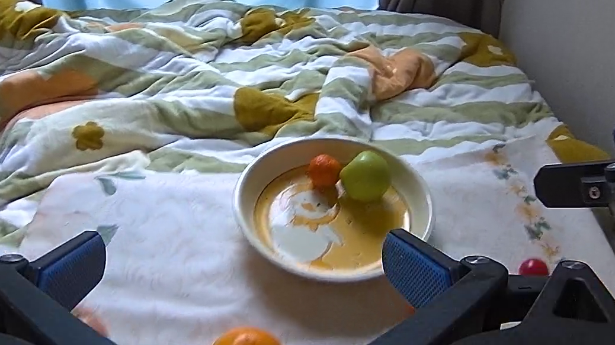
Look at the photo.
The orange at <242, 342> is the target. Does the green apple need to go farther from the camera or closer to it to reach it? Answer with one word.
closer
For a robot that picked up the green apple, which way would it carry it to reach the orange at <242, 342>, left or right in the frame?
left
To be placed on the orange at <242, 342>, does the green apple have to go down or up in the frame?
down
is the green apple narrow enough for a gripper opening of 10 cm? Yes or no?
yes
